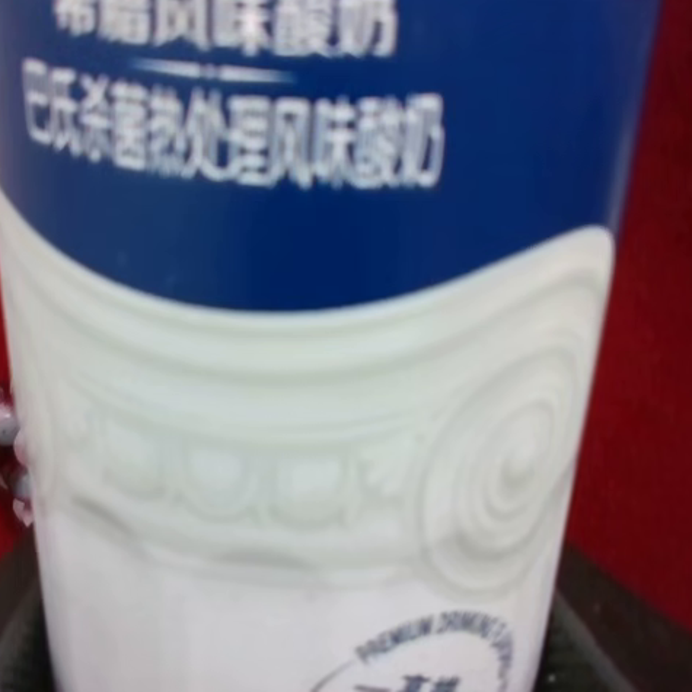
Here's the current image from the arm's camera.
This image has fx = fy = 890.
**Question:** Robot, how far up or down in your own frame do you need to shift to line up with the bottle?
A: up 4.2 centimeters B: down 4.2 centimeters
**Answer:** A

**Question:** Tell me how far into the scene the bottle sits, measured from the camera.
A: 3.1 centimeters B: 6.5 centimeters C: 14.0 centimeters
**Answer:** B

